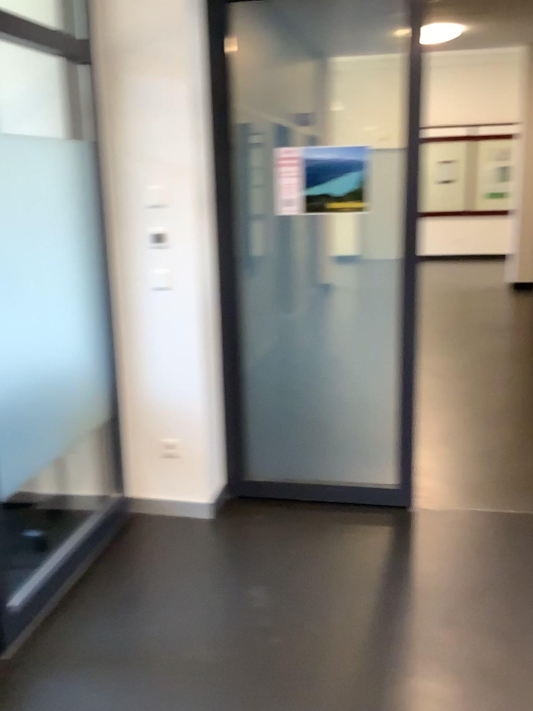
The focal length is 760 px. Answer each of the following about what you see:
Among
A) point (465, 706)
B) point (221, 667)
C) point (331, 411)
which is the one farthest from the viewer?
point (331, 411)

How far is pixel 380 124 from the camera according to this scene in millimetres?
3342

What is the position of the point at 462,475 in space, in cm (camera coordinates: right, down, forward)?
(102, 62, 395)

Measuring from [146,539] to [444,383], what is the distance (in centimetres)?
155

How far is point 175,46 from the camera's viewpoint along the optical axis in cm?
324

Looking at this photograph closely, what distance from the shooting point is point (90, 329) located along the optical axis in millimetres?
3505

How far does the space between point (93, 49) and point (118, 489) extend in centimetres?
201

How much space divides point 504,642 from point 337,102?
7.52 feet

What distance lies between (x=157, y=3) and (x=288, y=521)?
92.7 inches

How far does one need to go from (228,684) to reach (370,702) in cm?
45

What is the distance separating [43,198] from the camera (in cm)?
296

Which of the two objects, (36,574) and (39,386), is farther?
(36,574)

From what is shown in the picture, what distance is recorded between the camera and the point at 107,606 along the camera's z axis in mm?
2871

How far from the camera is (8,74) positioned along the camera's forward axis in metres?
3.22

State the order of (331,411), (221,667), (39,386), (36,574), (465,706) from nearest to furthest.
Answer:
(465,706) < (221,667) < (39,386) < (36,574) < (331,411)

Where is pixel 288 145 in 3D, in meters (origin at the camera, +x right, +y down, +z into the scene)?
(0.10, -0.96, 3.47)

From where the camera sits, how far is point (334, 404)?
3.75 m

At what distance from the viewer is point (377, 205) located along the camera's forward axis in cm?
342

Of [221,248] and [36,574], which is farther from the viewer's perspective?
[221,248]

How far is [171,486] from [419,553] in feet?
4.02

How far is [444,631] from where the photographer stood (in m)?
2.66

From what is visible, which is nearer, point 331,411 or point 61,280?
point 61,280

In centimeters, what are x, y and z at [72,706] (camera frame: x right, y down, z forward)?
(-60, 108, 234)
